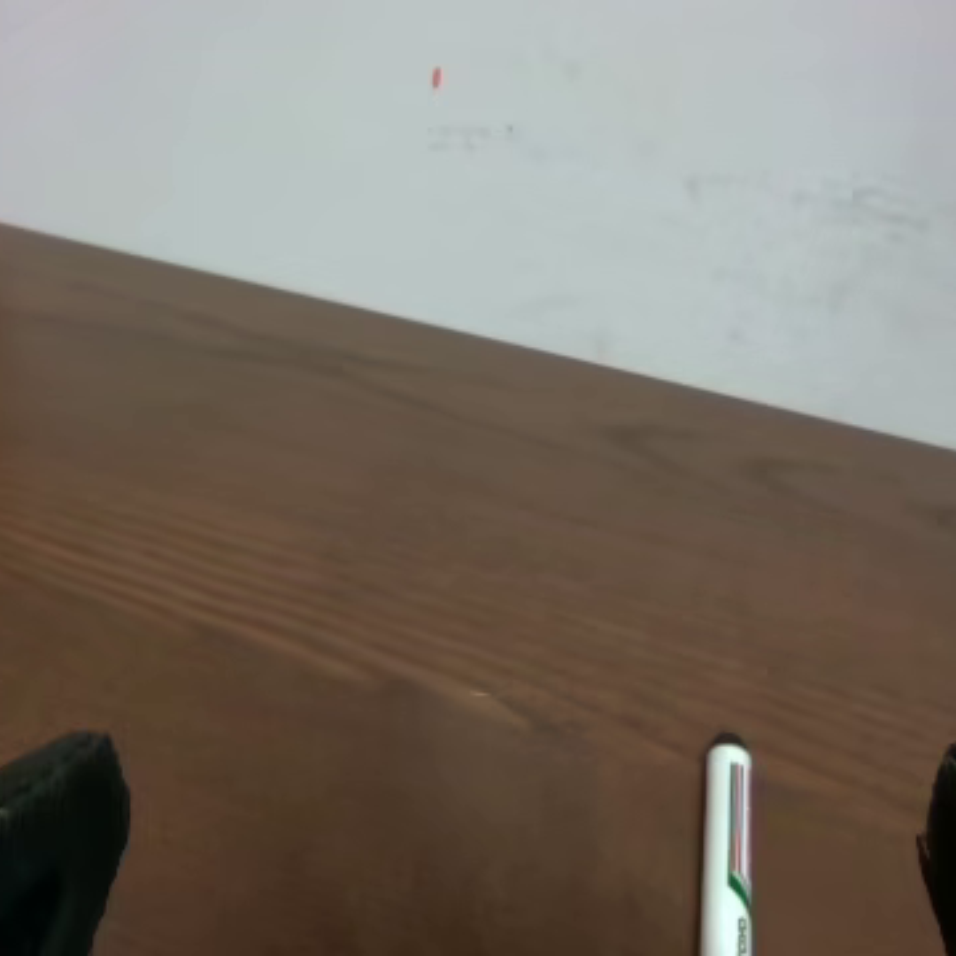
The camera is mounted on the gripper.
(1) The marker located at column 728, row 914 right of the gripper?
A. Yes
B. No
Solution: A
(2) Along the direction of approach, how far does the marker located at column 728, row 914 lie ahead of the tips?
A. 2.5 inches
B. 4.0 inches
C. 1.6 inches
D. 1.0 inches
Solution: B
